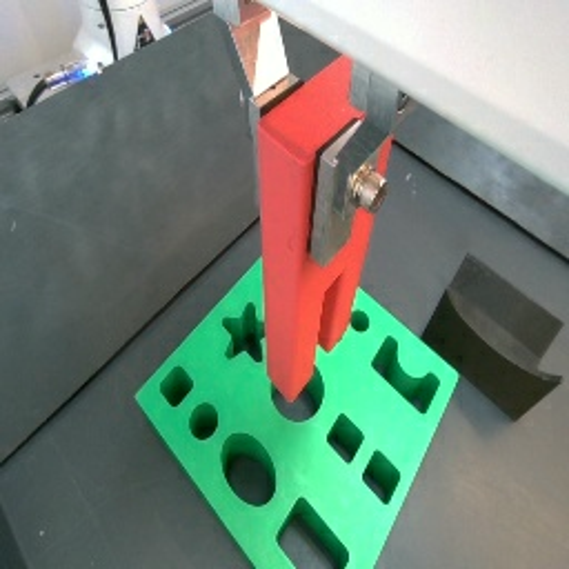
Estimate the distance from the camera to the green block at (290, 436). Answer: Approx. 31.7 cm.
Which one is more distant from the lens: the spot at (181, 212) or the spot at (107, 170)? Answer: The spot at (181, 212).
camera distance: the spot at (461, 218) less than the spot at (87, 218)? Answer: No.
camera to the spot at (392, 494) distance pls Answer: Approx. 30.2 cm.
What is the direct line distance between the green block at (290, 436) and the spot at (170, 512)? Answer: Approx. 12.9 cm.
